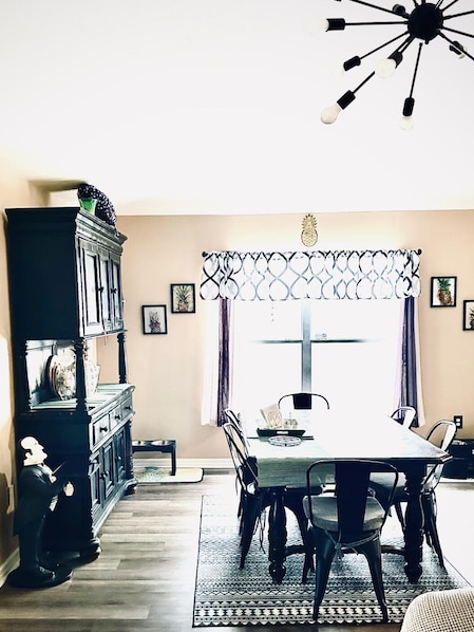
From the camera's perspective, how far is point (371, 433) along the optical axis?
3.94 m

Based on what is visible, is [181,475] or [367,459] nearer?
[367,459]

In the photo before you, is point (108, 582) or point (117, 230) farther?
point (117, 230)

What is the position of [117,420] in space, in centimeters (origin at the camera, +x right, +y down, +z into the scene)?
(-96, 83, 467)

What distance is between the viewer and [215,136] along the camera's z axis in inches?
165

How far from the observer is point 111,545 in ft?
13.0

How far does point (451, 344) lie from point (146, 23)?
14.0 feet

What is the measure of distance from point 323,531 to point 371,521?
0.26m

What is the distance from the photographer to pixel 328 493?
12.9 ft

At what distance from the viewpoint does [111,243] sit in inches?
192

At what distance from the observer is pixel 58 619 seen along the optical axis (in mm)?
2998

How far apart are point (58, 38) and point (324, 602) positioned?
3.11m

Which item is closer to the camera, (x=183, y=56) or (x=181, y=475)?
(x=183, y=56)

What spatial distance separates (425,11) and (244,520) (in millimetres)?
2919

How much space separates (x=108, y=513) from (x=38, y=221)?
215cm

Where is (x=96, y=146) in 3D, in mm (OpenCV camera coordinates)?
(-927, -1106, 3992)

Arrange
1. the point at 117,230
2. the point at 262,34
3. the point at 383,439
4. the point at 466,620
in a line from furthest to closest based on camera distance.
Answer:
the point at 117,230
the point at 383,439
the point at 262,34
the point at 466,620

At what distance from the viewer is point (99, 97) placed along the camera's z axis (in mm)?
3382

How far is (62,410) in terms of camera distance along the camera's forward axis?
382cm

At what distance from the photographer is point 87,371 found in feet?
14.0

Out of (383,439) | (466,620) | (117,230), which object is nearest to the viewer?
(466,620)

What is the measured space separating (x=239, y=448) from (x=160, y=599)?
38.3 inches

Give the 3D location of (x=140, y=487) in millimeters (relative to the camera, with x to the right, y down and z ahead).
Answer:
(-869, 1551, 5223)
